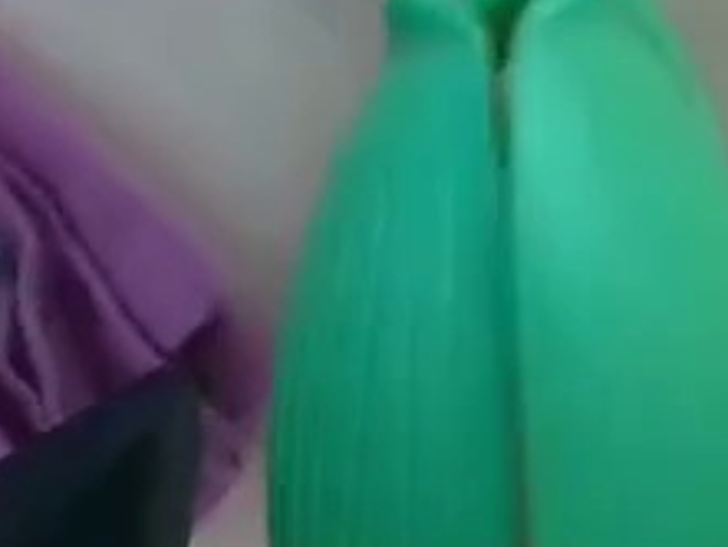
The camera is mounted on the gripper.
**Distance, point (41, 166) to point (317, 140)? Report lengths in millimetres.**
Roughly 34 mm.

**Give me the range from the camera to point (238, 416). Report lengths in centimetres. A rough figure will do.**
Roughly 13 cm.

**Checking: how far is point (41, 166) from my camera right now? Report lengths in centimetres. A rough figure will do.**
Roughly 13 cm.

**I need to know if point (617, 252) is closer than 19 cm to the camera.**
Yes.

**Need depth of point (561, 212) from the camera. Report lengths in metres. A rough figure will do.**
Roughly 0.08 m.

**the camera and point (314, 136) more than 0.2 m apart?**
No.

